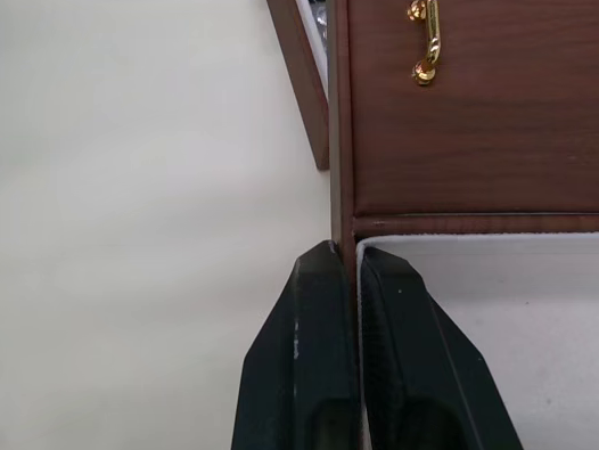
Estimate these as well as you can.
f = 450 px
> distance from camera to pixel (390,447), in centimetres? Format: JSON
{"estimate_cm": 6.4}
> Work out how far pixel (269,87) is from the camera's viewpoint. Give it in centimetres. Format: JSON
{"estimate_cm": 24.6}
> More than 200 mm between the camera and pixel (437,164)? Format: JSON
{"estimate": false}
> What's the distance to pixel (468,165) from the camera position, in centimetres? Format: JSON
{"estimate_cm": 9.6}
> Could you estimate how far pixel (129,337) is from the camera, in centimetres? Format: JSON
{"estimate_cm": 20.9}
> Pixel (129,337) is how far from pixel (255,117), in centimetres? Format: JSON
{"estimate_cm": 12.8}
